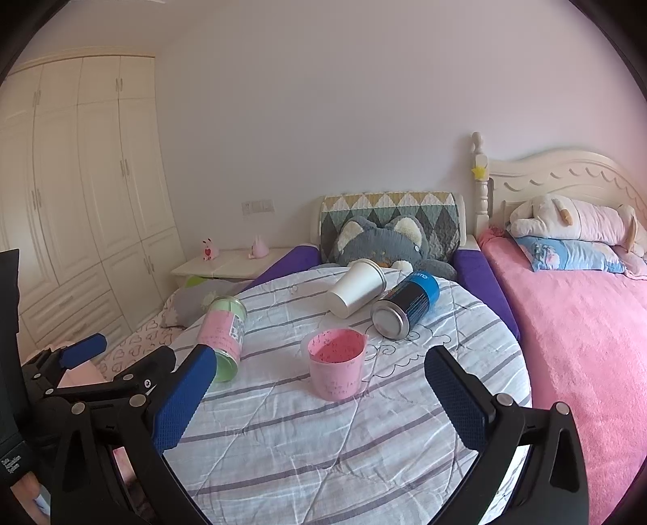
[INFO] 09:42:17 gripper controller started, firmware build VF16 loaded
**How far is it from the spot near (380, 242) over to the spot near (407, 307)? Tell me briefly.**
Best guess: 71.7 cm.

**What's the z-distance of the point at (299, 176) from the camera? Answer in a sentence.**
It's about 137.0 cm away.

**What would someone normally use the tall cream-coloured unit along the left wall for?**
It is normally used for storing clothes and other household belongings.

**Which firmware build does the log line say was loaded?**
VF16

**Need depth of the white paper cup near (356, 293) from the camera. Tell me briefly.**
39.8 cm.

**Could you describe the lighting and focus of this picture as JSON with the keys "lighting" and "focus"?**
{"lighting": "bright and even", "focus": "mostly sharp"}

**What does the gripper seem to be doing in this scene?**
It seems to be approaching a group of cups and cans on a bed, perhaps to pick one up.

**What's the 3D distance the point at (337, 133) to the white paper cup near (356, 293)? Answer in a sentence.**
They're about 111.5 cm apart.

